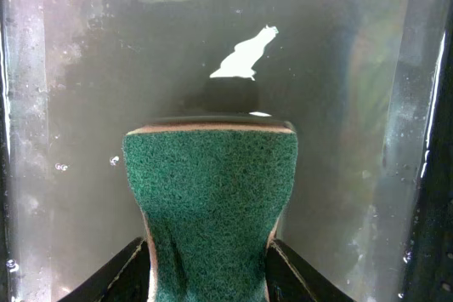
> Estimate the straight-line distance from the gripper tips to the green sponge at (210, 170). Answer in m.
It measures 0.032 metres.
